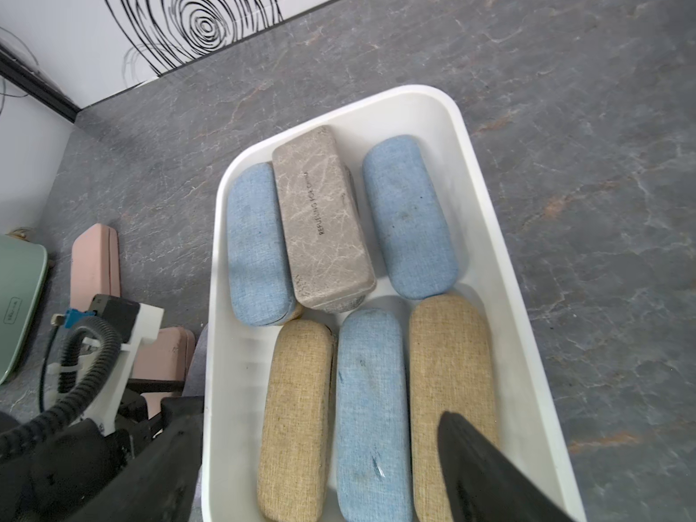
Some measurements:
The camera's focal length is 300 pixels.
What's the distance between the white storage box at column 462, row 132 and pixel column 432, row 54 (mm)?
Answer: 192 mm
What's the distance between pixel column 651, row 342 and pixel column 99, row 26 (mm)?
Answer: 889 mm
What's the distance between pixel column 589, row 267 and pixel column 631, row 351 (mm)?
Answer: 62 mm
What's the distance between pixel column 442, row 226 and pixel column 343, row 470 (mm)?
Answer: 206 mm
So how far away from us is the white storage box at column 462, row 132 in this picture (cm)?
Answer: 24.5 cm
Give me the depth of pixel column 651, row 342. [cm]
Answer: 23.8 cm
